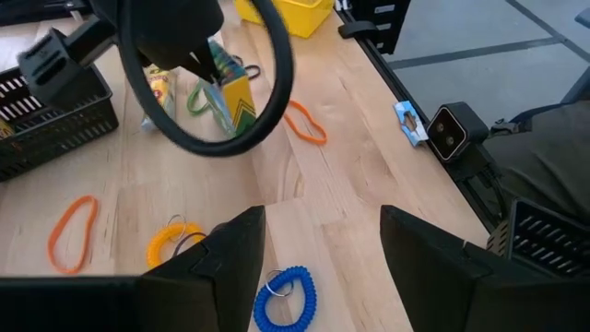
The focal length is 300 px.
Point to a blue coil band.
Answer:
(287, 297)

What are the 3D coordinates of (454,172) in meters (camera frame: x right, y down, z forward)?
(0.165, 0.005, 0.311)

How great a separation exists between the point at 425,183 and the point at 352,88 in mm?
157

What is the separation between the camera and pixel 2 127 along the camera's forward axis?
321mm

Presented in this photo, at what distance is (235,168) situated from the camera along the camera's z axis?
318mm

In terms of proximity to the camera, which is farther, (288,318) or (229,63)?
(229,63)

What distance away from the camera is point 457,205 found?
29.2 centimetres

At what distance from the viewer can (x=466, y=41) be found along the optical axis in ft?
6.031

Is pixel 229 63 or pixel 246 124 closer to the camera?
pixel 229 63

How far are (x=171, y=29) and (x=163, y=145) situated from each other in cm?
20.8

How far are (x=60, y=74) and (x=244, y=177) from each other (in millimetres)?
172

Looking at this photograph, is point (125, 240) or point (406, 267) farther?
point (125, 240)

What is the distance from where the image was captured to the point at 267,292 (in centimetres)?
24.2

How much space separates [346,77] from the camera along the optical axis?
1.315 feet

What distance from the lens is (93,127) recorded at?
1.062ft

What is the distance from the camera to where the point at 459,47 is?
5.883 ft

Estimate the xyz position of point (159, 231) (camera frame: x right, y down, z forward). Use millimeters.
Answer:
(-128, 58, 277)

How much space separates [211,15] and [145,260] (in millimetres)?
211
